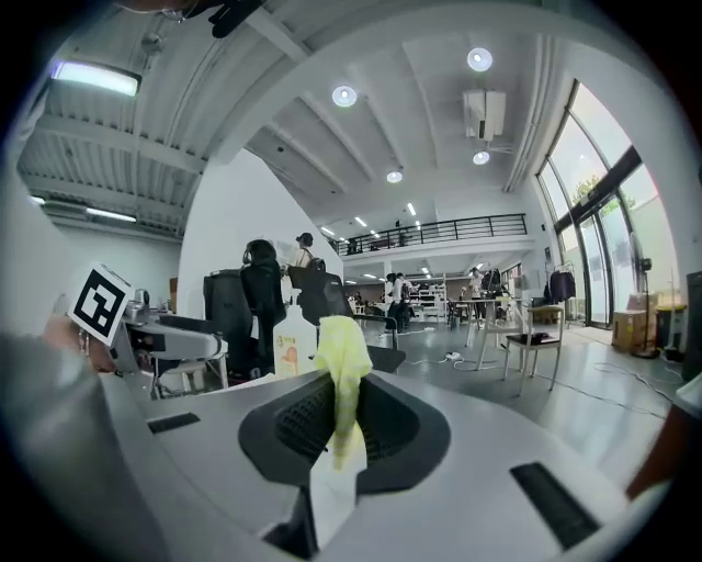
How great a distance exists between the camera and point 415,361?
1918 mm

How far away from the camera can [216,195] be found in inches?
56.81

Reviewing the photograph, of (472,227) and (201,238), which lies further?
(472,227)

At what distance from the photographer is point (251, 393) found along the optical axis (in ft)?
0.198

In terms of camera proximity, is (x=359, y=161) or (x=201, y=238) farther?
(x=359, y=161)

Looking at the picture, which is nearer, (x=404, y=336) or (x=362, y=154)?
(x=404, y=336)

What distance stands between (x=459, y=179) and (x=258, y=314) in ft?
22.384

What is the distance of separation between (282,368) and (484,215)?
6670mm

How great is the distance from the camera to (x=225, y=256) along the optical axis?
5.572 feet

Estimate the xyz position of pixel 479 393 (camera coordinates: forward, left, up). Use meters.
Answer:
(0.986, -1.024, -0.844)

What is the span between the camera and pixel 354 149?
439.7cm

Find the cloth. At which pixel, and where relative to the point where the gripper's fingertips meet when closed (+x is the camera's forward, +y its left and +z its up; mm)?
[343, 374], offset (-19, -3, 3)

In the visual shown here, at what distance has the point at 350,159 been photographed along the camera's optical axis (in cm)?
482.7

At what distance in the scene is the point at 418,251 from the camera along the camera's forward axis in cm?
535.1

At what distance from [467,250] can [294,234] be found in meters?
5.116

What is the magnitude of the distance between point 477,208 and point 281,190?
5.943 metres

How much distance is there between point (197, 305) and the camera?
1275 millimetres

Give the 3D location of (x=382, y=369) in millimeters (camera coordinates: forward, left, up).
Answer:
(740, -148, -391)
